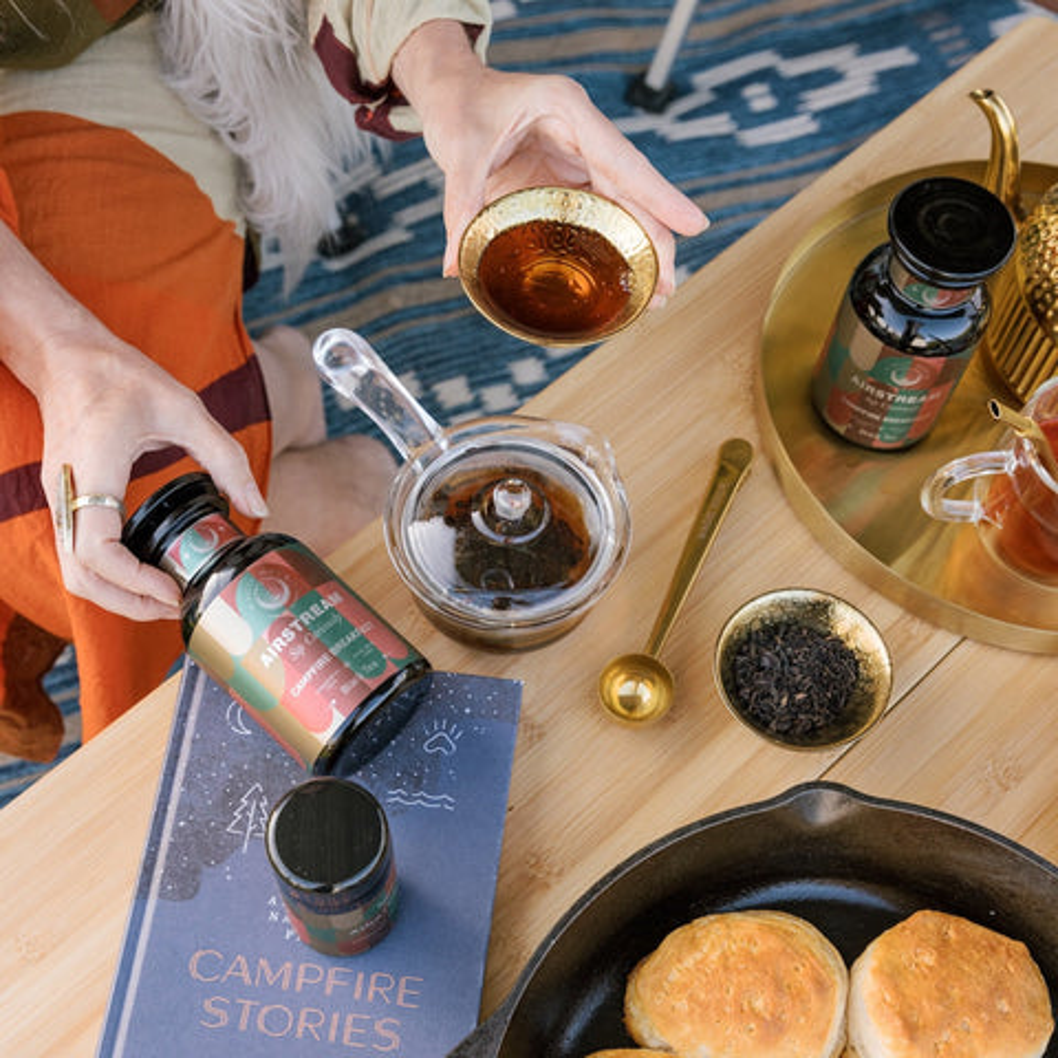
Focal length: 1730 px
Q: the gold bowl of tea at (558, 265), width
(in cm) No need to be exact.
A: 10
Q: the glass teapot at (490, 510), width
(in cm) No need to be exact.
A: 11
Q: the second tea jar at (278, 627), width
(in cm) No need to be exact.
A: 7
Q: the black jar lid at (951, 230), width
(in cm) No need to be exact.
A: 6
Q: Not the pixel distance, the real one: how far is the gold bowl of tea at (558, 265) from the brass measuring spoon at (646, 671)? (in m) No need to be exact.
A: 0.21
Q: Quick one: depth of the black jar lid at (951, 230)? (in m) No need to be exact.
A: 0.79
